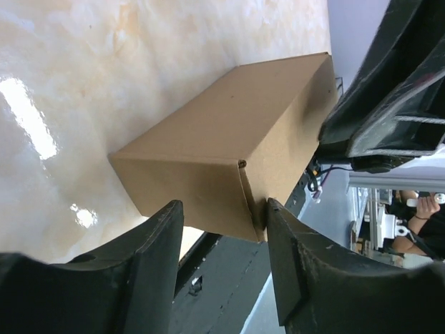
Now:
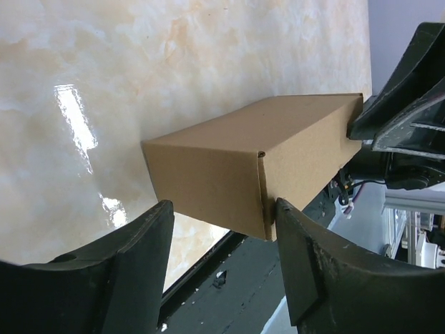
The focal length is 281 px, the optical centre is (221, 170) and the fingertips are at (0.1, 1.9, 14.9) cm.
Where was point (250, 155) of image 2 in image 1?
[230, 167]
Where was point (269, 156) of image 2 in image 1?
[251, 162]
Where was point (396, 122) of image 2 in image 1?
[377, 117]
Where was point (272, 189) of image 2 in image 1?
[259, 194]
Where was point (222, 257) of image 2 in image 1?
[196, 262]
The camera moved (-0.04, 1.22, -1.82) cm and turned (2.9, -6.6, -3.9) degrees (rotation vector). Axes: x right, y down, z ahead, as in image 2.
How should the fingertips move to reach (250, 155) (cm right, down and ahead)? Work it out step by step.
In image 1: (230, 167)
Lens distortion: small
Without the rotation = (230, 167) rotated by (-2.9, 6.6, 3.9) degrees = (262, 183)
Shift in y = 183 - 155 = 28 px
Pixels from centre = 183 - 170 = 13 px
Depth = (focal length * move down - pixels from centre * move ahead) / shift = (281 * 1.22 - 13 * (-1.82)) / 28 = (342.82 - (-23.66)) / 28 = 366.48 / 28 = 13.1 cm
Right of the camera = (x - centre x) * depth / focal length = (250 - 221) * 13.1 / 281 = 1.4 cm
Down from the camera = (y - centre y) * depth / focal length = (155 - 170) * 13.1 / 281 = -0.7 cm
From the fingertips = (right, down, depth) - fingertips = (1.4, -0.7, 13.1) - (0.1, 1.9, 14.9) = (1.3, -2.6, -1.8) cm
Would closing now pinch that exact spot? no
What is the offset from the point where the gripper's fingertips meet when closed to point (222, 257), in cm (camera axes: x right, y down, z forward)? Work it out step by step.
In image 1: (196, 262)
Lens distortion: small
Without the rotation = (196, 262) rotated by (-2.9, 6.6, 3.9) degrees = (221, 277)
Shift in y = 277 - 257 = 20 px
Pixels from centre = 277 - 170 = 107 px
Depth = (focal length * move down - pixels from centre * move ahead) / shift = (281 * 1.22 - 107 * (-1.82)) / 20 = (342.82 - (-194.74)) / 20 = 537.56 / 20 = 26.9 cm
Right of the camera = (x - centre x) * depth / focal length = (222 - 221) * 26.9 / 281 = 0.1 cm
Down from the camera = (y - centre y) * depth / focal length = (257 - 170) * 26.9 / 281 = 8.3 cm
From the fingertips = (right, down, depth) - fingertips = (0.1, 8.3, 26.9) - (0.1, 1.9, 14.9) = (0.0, 6.4, 12.0) cm
Would closing now pinch that exact spot? no
